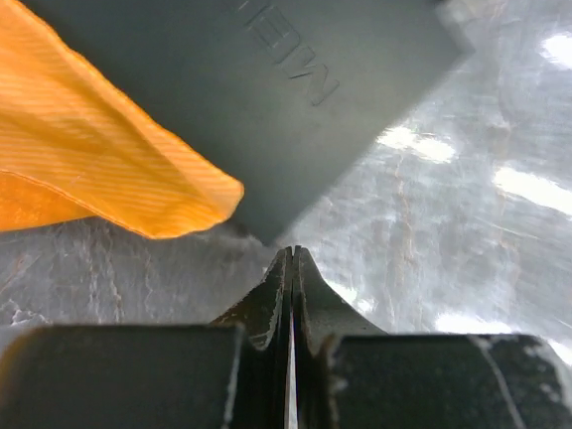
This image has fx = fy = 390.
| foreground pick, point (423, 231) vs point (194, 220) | Point (194, 220) |
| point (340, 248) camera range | 164 millimetres |
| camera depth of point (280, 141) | 131 millimetres |
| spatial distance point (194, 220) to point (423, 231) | 98 millimetres |
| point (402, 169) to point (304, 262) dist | 64 millimetres |
